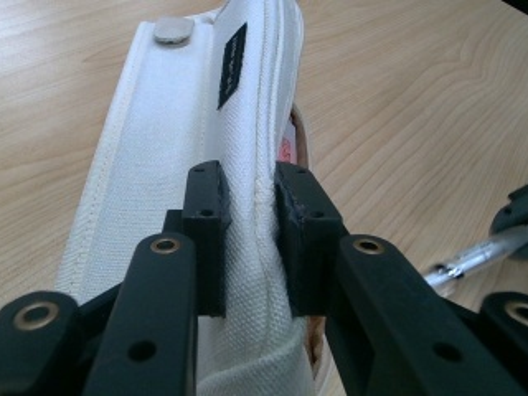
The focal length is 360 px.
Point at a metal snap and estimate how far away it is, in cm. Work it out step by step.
Pixel: (174, 30)
Edges: (154, 31), (192, 31)
Apparent size = 192 - 154 = 38 px
True size ≈ 2.6 cm
Depth = focal length * true size / apparent size = 360 * 2.6 / 38 = 24.6 cm
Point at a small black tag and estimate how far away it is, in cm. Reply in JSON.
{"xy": [233, 63], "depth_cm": 15.3}
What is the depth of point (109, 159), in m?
0.195
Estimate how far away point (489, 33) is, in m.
0.381
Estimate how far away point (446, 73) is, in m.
0.322
